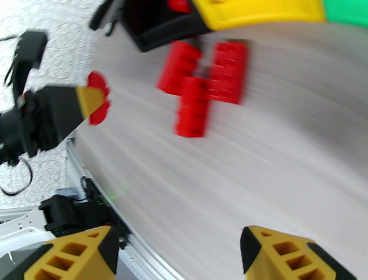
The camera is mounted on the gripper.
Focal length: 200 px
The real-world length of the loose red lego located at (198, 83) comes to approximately 63 mm.
